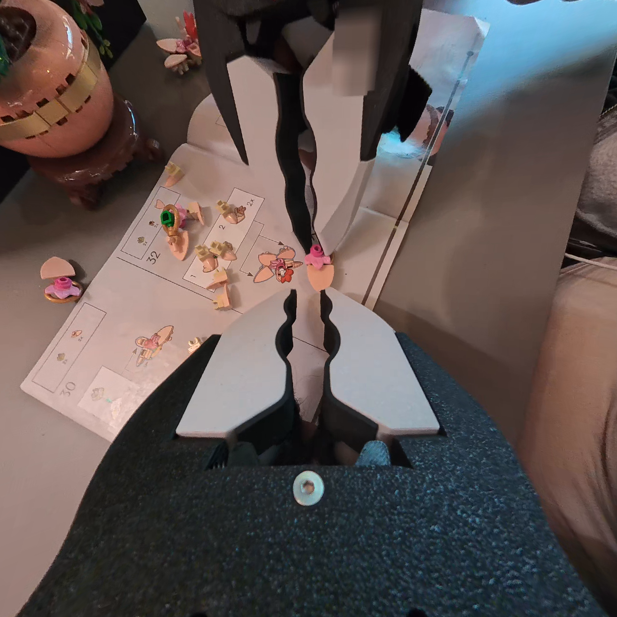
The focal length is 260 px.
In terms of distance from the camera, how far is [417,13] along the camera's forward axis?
86 millimetres

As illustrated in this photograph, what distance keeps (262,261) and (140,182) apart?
4.48 inches

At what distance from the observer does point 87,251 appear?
181 mm

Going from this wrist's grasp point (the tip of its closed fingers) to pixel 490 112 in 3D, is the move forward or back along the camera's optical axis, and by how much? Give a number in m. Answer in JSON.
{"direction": "forward", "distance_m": 0.045}

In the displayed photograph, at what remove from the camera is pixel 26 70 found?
0.405ft

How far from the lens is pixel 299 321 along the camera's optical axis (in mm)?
160

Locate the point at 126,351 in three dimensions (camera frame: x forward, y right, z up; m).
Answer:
(0.162, -0.114, -0.027)

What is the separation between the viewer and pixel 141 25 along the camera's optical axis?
22.9 cm

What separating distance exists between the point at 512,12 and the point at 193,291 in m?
0.337

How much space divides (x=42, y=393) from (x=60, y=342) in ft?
0.102

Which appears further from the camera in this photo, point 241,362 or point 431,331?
point 431,331

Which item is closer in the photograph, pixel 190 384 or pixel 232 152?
pixel 190 384

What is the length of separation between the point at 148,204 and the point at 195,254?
2.21 inches

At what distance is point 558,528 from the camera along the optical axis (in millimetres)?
165

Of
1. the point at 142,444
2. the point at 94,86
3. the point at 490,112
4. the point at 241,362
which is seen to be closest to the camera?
the point at 142,444

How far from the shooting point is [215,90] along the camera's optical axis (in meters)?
0.124

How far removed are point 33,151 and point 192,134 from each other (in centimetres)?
9.4

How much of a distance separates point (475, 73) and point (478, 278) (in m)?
0.167

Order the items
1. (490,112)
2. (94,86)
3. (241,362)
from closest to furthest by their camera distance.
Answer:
(241,362), (94,86), (490,112)

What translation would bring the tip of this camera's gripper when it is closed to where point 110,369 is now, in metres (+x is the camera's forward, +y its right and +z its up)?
(0.016, -0.123, -0.046)

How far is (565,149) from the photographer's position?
0.178 meters

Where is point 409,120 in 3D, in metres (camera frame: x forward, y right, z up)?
(0.122, 0.047, 0.088)

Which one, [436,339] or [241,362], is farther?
[436,339]

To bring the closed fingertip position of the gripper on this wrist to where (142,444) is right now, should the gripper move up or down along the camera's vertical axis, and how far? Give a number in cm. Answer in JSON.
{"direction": "down", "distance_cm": 4.1}

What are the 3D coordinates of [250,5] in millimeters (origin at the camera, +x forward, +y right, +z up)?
(96, -22, 112)

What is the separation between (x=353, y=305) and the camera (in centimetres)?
11.2

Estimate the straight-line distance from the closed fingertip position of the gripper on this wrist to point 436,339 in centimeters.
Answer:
8.1
